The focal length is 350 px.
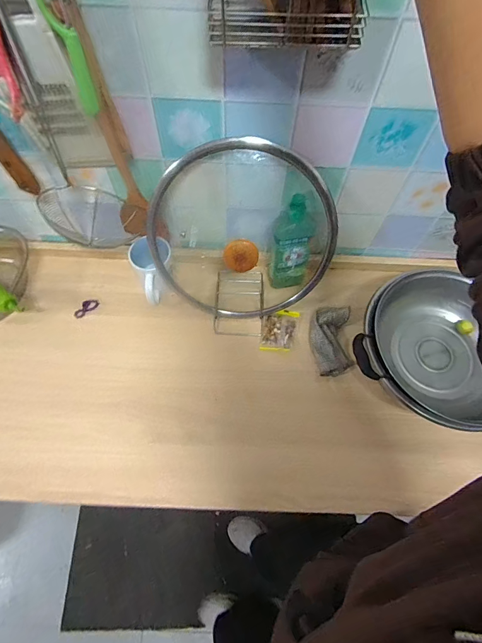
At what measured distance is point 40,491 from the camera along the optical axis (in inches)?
22.55

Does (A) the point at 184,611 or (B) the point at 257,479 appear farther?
(A) the point at 184,611

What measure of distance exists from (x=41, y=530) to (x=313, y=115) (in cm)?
144.1

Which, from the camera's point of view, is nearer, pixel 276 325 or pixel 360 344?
pixel 360 344

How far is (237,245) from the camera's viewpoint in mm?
560

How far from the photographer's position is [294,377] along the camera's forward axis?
690 mm

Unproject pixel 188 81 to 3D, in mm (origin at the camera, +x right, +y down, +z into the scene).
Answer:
(-68, -309, 453)

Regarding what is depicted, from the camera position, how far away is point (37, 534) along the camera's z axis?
1189mm

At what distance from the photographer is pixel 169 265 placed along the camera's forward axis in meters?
0.68

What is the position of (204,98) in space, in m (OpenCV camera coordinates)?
(-0.049, -0.299, 0.472)

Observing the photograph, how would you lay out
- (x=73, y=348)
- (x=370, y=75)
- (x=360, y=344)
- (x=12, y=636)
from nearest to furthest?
(x=370, y=75), (x=360, y=344), (x=73, y=348), (x=12, y=636)

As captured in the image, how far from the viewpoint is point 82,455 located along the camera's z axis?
1.974 feet

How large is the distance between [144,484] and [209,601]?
2.529ft

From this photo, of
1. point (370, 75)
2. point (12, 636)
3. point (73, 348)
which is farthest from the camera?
point (12, 636)

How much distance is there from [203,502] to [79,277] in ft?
1.66

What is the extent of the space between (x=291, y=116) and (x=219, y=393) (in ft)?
1.52

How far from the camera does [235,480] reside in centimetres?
59.6

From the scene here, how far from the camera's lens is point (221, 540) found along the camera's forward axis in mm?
1147

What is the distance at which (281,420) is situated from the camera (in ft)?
2.17

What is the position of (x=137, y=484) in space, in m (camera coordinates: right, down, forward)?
(-0.172, 0.273, 0.589)

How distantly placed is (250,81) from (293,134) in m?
0.09

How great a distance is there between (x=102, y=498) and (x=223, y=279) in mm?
434

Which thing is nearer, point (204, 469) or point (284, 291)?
point (204, 469)
